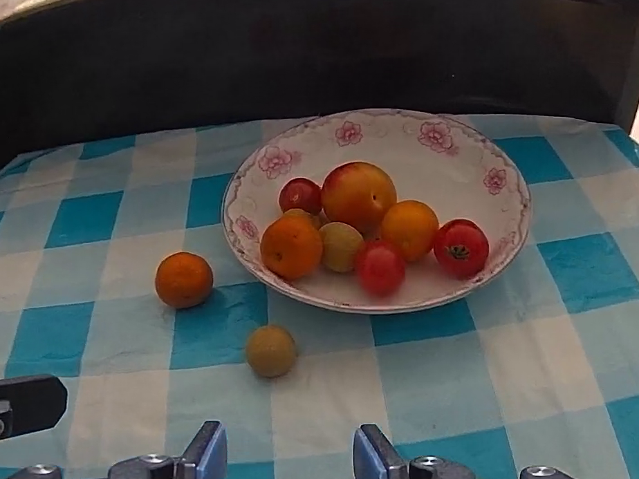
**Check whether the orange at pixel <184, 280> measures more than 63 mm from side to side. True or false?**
false

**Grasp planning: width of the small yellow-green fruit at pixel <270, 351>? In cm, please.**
I'd estimate 2.6 cm.

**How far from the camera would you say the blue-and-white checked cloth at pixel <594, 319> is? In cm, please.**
The depth is 25.0 cm.

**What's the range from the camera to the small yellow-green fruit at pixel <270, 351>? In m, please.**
I'd say 0.254 m.

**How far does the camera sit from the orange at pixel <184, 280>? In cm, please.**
Roughly 28.3 cm from the viewpoint.

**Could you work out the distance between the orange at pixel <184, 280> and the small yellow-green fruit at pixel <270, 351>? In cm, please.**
They're about 6.8 cm apart.

